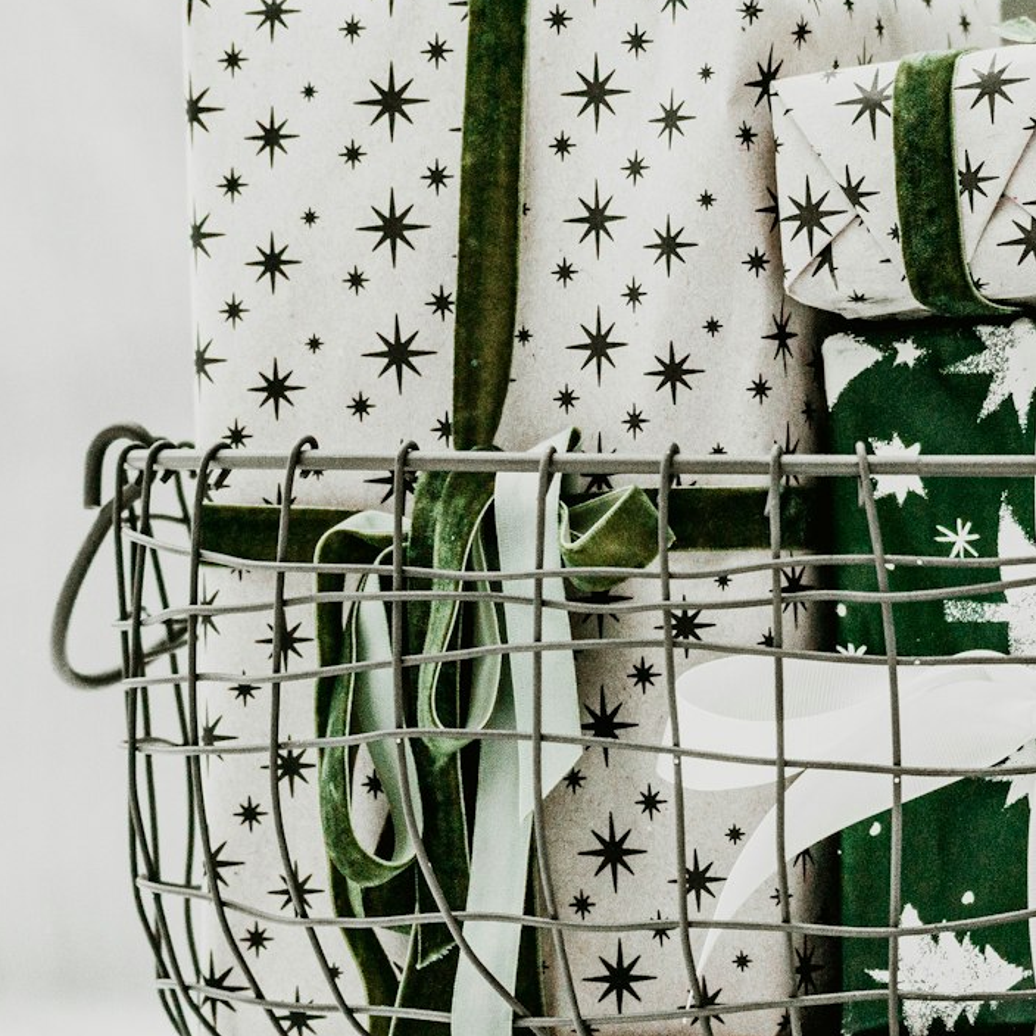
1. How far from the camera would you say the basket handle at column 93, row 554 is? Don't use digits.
ninety-four centimetres
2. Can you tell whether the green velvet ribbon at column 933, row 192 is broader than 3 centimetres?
no
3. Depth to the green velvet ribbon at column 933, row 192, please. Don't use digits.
eighty-seven centimetres
